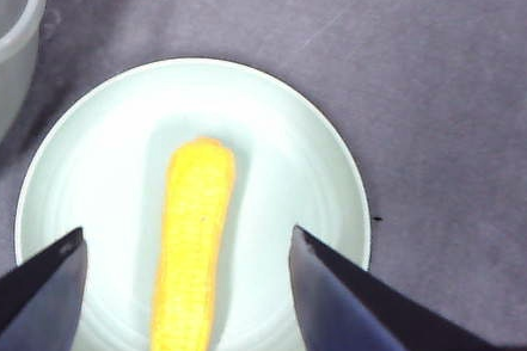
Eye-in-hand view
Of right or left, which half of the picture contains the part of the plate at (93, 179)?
Left
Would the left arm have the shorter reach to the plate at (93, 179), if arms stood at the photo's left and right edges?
Yes
